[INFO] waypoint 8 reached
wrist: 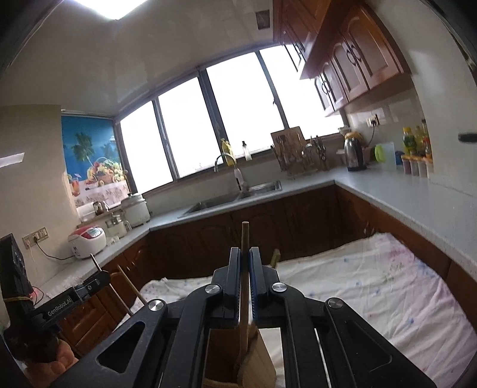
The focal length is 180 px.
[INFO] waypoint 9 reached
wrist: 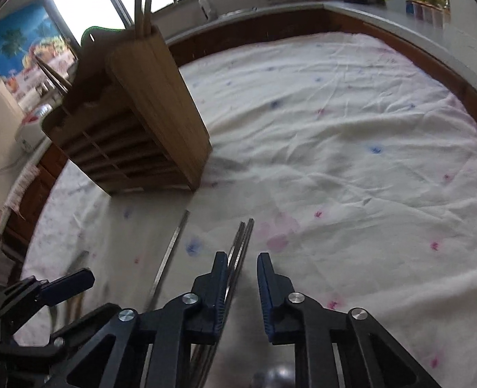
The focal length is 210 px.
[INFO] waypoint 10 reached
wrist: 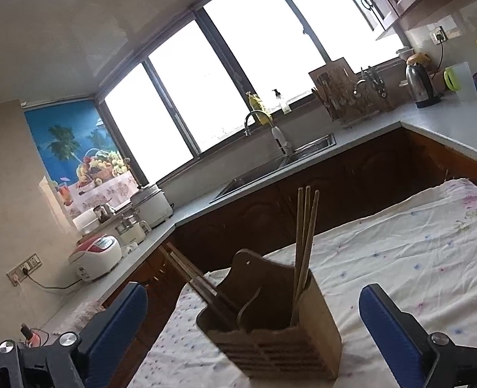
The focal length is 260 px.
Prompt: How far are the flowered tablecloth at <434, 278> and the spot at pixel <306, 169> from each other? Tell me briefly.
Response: Somewhere around 1.00m.

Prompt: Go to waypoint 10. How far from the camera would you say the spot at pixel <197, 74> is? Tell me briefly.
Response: About 1.99m.

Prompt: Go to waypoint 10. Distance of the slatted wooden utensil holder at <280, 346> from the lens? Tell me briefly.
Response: It's about 0.25m away.

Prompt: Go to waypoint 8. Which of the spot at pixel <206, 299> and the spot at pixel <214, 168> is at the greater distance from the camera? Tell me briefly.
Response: The spot at pixel <214, 168> sits farther back.

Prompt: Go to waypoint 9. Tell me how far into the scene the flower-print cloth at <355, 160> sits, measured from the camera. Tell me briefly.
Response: Somewhere near 0.15m.

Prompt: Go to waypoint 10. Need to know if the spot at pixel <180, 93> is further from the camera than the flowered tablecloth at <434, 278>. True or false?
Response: True

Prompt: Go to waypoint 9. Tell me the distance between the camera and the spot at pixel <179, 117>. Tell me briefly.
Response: It's roughly 0.16m from the lens.

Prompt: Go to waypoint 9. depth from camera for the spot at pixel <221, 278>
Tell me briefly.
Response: The camera is 0.09m from the spot at pixel <221, 278>.

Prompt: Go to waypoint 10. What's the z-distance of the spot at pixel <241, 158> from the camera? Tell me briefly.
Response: Depth: 1.98m.

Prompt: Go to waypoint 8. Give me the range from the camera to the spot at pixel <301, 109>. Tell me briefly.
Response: It's roughly 1.63m from the lens.

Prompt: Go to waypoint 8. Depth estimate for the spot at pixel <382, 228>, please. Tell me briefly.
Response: Estimated at 0.54m.

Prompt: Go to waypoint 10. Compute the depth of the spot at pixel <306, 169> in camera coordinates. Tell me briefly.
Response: About 1.25m from the camera.

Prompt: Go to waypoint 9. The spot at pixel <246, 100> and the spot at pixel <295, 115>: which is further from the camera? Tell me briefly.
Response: I'd go with the spot at pixel <246, 100>.

